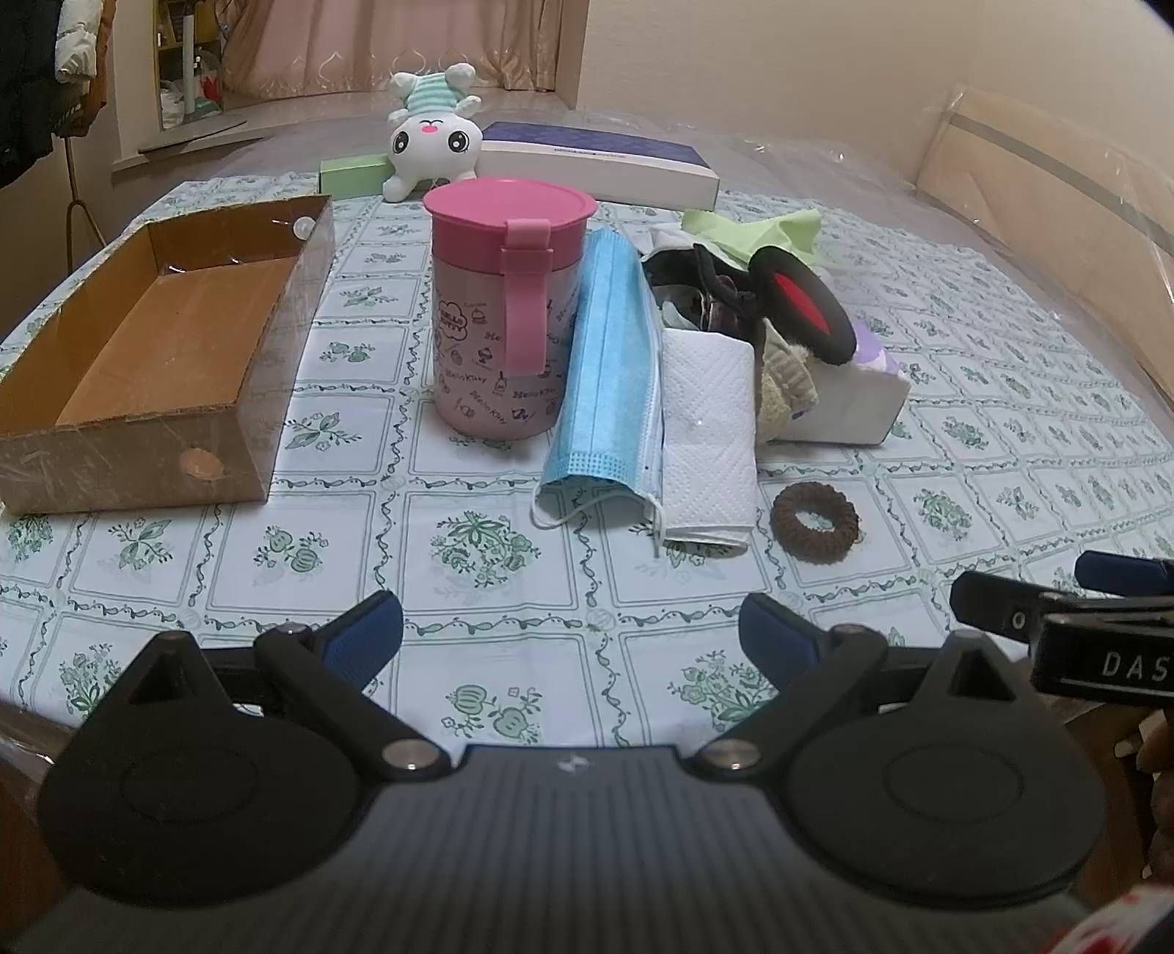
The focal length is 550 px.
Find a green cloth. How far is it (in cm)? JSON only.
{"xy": [797, 230], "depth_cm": 37.9}
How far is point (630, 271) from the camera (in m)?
0.32
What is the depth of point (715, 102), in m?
1.31
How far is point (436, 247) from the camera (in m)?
0.27
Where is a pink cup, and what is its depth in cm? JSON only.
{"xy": [507, 240], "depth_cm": 23.5}
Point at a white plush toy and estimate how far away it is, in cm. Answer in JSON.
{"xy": [434, 133], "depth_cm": 57.3}
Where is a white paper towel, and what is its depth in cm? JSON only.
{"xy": [706, 372], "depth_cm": 28.8}
